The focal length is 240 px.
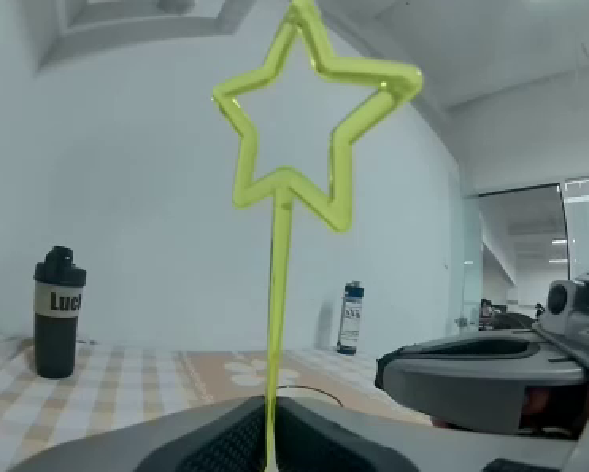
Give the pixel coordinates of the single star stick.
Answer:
(278, 312)

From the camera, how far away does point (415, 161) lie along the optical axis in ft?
5.112

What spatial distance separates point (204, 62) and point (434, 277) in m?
1.778

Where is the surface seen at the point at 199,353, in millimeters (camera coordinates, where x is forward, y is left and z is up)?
(546, 248, -303)

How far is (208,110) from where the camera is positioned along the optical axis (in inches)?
27.44

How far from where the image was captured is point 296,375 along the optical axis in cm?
50.5

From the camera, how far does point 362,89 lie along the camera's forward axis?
1263 millimetres

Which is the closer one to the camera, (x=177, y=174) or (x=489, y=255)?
(x=177, y=174)

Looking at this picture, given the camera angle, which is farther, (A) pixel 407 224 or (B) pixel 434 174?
(B) pixel 434 174

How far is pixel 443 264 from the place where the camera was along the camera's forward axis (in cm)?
171.6

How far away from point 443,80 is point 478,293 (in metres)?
2.465

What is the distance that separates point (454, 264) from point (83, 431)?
240.4 cm

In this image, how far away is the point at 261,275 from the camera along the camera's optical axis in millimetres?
726

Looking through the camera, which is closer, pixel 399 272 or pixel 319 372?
pixel 319 372

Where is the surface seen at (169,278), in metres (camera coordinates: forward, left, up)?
(0.564, 0.325, -0.105)

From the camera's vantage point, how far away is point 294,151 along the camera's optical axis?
0.865m

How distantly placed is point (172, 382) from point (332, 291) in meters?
0.668

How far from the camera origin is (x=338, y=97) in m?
1.096
